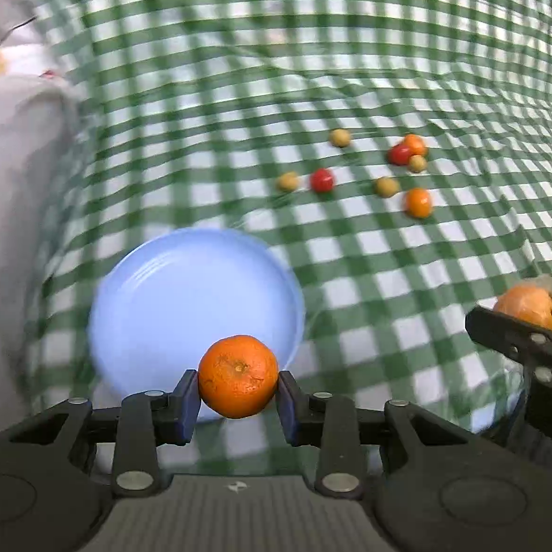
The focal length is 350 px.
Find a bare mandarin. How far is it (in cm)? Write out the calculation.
Position in the image: (238, 376)
Opposite edges: (238, 335), (238, 418)
Apparent size = 418 - 335 = 83 px
Physical size ≈ 3.5 cm
Distance = focal length × physical size / apparent size = 350 × 3.5 / 83 = 14.8 cm
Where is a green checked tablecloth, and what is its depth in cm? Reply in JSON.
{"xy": [391, 286], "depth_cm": 34.7}
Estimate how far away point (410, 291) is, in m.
0.34
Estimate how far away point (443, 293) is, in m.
0.34
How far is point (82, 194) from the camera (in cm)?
43.5
